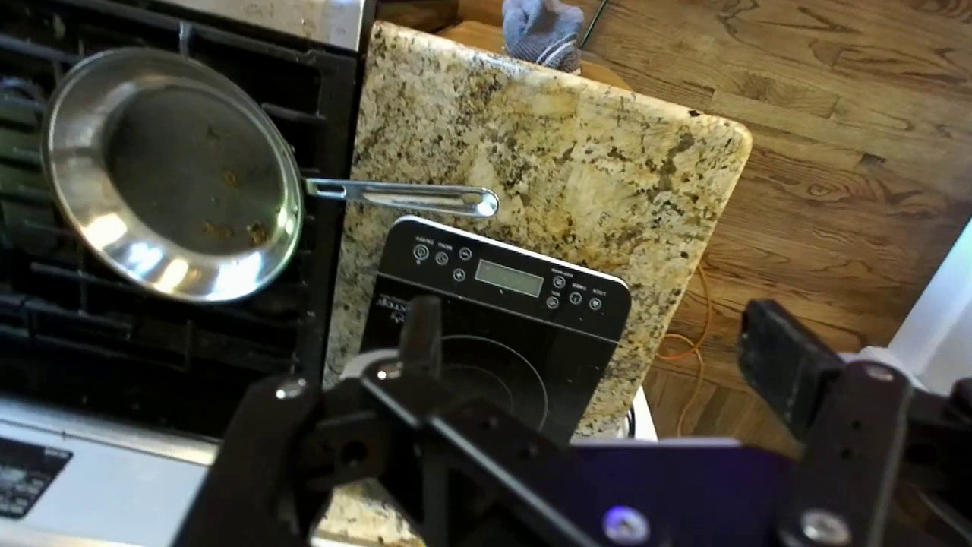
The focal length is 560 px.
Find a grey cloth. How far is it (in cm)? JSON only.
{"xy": [548, 48], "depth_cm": 65.8}
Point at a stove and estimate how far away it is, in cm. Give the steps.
Position in the image: (534, 310)
Opposite edges: (373, 292), (606, 366)
Size in pixels = √((606 - 373)² + (366 - 292)²) = 244 px
Physical size ≈ 29.0 cm
Distance from the camera = focal length · physical size / size in pixels = 560 · 29.0 / 244 = 66.6 cm
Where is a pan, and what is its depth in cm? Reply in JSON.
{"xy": [180, 187], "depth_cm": 62.0}
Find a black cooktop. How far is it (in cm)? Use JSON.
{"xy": [123, 354], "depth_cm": 75.5}
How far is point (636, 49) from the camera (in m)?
1.474
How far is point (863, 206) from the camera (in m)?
1.636
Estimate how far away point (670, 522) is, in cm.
7.9
